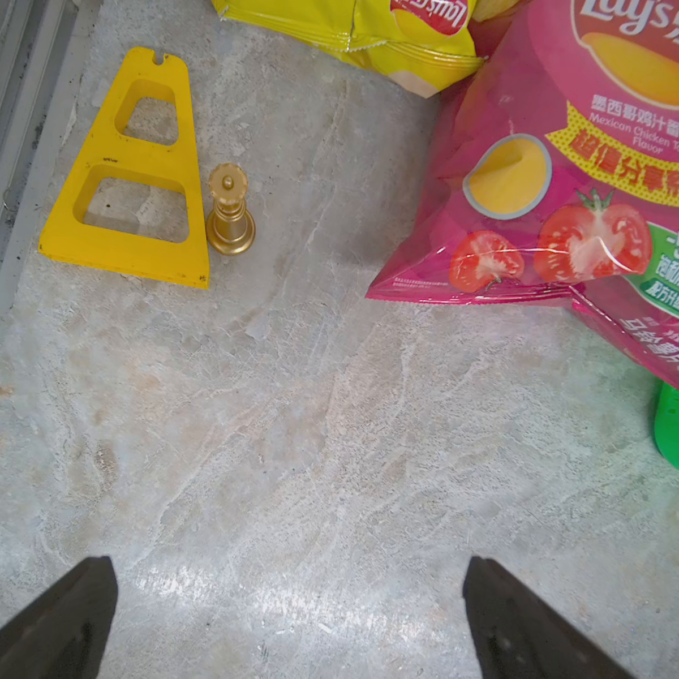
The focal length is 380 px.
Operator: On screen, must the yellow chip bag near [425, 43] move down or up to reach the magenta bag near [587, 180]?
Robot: Down.
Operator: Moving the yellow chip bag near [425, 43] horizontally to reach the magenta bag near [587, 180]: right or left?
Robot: Right.
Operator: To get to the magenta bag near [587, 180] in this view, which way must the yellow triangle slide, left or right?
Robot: Right.
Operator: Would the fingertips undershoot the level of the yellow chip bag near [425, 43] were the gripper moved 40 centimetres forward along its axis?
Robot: No.
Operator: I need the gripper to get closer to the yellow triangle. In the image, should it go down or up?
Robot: Up.
